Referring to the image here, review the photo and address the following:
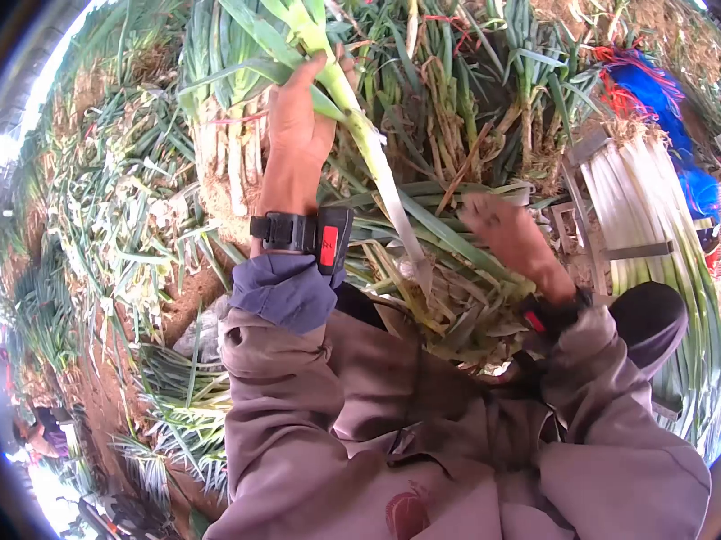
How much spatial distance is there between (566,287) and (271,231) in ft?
1.104

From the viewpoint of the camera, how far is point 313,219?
10.63 inches

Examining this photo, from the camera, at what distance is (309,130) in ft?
0.815

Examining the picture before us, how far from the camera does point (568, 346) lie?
26.1cm

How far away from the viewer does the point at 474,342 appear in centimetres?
54.6

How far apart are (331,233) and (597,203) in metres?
0.658

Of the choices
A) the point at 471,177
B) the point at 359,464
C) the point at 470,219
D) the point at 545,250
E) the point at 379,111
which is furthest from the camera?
the point at 379,111

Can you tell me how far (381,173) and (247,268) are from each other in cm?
20.2

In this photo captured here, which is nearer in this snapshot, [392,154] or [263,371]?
[263,371]

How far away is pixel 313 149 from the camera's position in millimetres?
260

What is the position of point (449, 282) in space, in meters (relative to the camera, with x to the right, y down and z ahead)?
(0.185, 0.027, 0.555)

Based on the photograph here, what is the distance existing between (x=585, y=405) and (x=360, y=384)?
29.4 centimetres

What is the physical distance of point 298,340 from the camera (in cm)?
26.0

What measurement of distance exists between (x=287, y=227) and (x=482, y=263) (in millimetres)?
430

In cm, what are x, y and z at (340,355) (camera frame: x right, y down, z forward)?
(-2.6, 10.6, 33.4)

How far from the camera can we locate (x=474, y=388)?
1.108ft

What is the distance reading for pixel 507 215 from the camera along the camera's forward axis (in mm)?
303

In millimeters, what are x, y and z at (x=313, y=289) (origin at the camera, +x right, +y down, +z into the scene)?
(-42, 18, 248)

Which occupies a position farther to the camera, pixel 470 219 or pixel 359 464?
pixel 470 219

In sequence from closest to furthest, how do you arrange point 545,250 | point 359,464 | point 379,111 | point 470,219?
point 359,464 < point 545,250 < point 470,219 < point 379,111

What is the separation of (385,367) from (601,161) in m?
0.645

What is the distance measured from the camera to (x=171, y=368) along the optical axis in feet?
2.830

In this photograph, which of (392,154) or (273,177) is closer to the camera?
(273,177)
